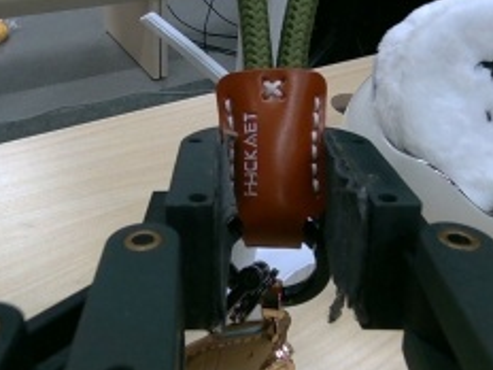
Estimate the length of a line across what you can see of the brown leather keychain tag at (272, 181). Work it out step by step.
Physical span ≈ 3.8 cm
Edge pixels: (272, 69), (272, 245)
Span in the image = 245 − 69 = 176 px
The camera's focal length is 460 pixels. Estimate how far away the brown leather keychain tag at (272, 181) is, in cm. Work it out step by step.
Distance from the camera = focal length × physical span ÷ span in the image = 460 × 3.8 ÷ 176 = 9.9 cm
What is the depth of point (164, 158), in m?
0.378
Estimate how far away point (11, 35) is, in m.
1.885
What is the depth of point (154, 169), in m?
0.365
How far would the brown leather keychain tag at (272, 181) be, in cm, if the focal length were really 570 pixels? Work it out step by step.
Distance from the camera = focal length × physical span ÷ span in the image = 570 × 3.8 ÷ 176 = 12.3 cm
